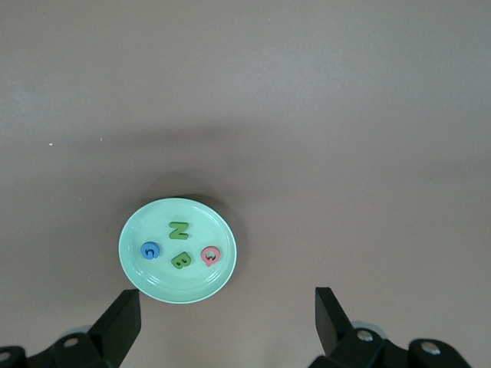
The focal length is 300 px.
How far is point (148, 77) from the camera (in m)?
0.452
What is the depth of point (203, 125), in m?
0.473
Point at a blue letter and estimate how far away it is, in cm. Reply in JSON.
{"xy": [149, 250], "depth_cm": 52.0}
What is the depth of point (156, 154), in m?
0.484
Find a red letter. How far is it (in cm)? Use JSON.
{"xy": [211, 255], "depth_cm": 52.8}
